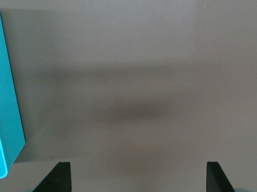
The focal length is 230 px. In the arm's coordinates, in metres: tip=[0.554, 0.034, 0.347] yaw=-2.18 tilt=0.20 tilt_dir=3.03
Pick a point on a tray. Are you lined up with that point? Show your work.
Tray: at (3, 88)
Going straight down, the gripper lands at: (132, 65)
Offset right in the image ≈ -0.246 m
Offset up in the image ≈ -0.023 m
Image right, in the arm's axes = (cos(yaw), sin(yaw)) = (cos(-2.18), sin(-2.18)) = (-0.572, -0.820)
Image up, in the arm's axes = (-sin(yaw), cos(yaw)) = (0.820, -0.572)
Move = offset right × image right + offset up × image up = -0.246 × (-0.572, -0.820) + (-0.023) × (0.820, -0.572) = (0.122, 0.215) m
Target = tip + move = (0.554, 0.034) + (0.122, 0.215) = (0.676, 0.249) m
Distance to move = √(0.122² + 0.215²) = 0.247 m
Lined up (within 0.02 m)? 0.247 ≥ 0.02, so no
